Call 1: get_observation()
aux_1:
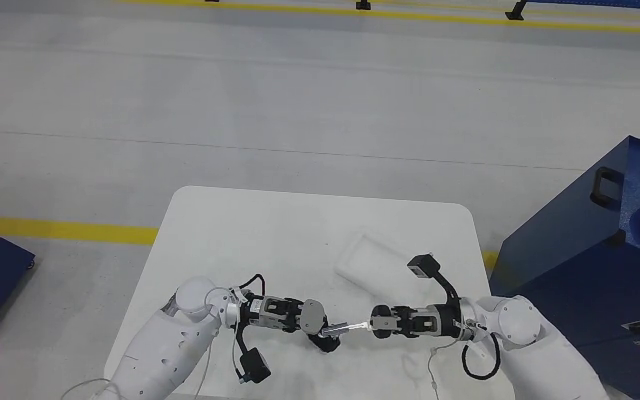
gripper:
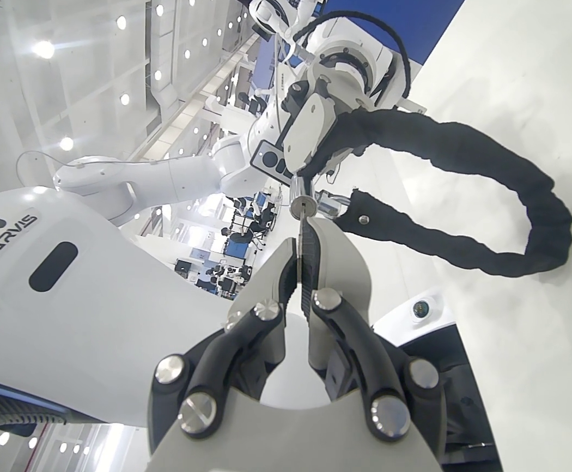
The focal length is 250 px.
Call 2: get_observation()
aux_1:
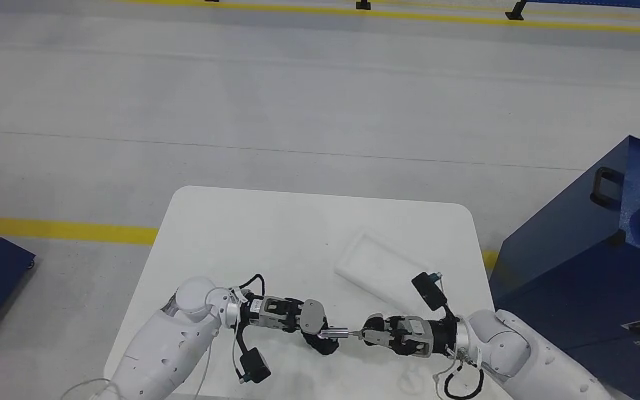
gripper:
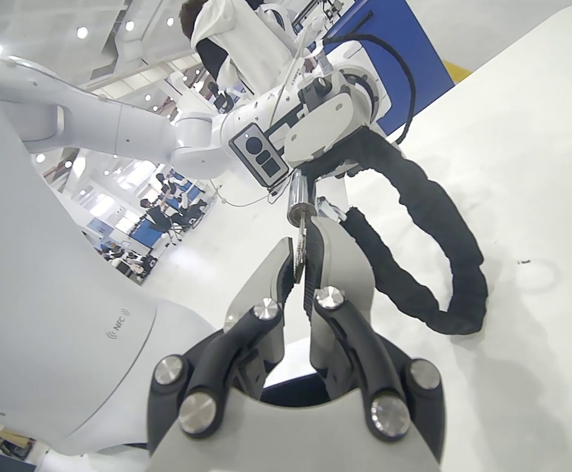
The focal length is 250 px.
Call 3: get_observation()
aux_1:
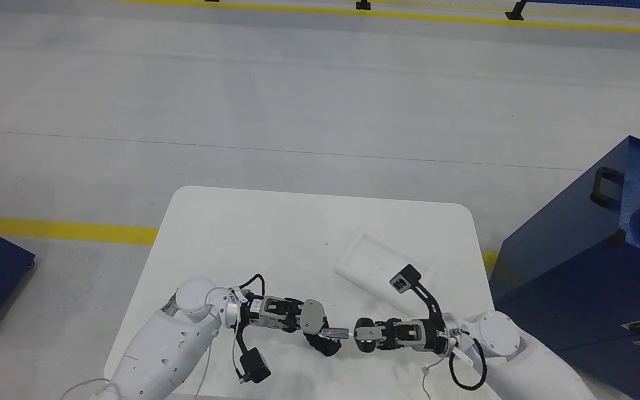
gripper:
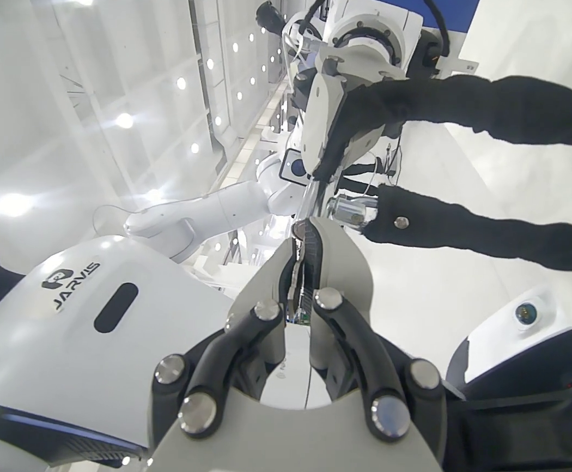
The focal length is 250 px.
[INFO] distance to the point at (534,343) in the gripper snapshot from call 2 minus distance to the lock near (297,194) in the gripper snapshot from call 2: 6.7 cm
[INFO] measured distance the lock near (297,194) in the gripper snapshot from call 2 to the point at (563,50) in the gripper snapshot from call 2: 57.4 cm
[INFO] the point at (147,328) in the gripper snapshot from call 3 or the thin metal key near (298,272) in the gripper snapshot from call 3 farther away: the point at (147,328) in the gripper snapshot from call 3
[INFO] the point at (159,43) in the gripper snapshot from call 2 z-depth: 492.0 cm
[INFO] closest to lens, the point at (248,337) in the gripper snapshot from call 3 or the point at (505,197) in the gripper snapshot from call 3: the point at (248,337) in the gripper snapshot from call 3
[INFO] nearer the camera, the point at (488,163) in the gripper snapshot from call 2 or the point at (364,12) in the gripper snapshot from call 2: the point at (488,163) in the gripper snapshot from call 2
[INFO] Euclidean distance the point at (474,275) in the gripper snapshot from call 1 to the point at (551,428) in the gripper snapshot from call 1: 15.2 cm
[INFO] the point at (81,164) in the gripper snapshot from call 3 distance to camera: 278.4 cm
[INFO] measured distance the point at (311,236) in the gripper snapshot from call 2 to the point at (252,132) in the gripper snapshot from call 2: 22.5 cm
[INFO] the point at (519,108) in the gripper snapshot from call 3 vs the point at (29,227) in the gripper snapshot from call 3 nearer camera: the point at (519,108) in the gripper snapshot from call 3
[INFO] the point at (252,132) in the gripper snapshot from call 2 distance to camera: 29.3 cm
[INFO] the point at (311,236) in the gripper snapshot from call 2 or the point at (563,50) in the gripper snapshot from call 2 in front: the point at (311,236) in the gripper snapshot from call 2
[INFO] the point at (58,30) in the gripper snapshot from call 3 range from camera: 237.0 cm
